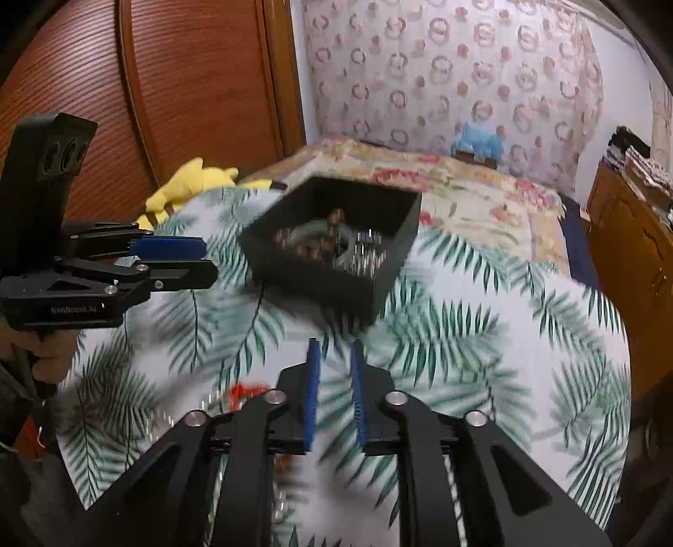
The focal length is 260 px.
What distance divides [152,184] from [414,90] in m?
1.790

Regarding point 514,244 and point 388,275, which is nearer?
point 388,275

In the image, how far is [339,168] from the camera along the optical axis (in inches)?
44.88

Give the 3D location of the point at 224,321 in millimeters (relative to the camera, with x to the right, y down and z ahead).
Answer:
(-101, 35, 222)

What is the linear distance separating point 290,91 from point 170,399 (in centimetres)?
234.0

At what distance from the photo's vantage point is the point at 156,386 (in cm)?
17.7

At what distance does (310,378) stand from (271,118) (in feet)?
4.645

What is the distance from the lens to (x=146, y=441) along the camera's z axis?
14.2cm

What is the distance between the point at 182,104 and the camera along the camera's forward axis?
2.288 ft

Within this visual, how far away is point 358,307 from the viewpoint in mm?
194

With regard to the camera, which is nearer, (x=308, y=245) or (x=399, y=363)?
(x=399, y=363)

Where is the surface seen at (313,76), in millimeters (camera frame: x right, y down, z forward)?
(-184, -1782, 1699)

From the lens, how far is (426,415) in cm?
7.0

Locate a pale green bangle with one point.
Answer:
[312,231]

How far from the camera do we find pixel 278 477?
5.13 inches

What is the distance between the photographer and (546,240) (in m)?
0.688

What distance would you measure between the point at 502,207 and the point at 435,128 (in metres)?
1.149

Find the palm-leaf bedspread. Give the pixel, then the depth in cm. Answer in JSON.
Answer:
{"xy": [484, 337], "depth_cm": 18.3}

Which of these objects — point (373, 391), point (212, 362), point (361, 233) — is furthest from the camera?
point (361, 233)
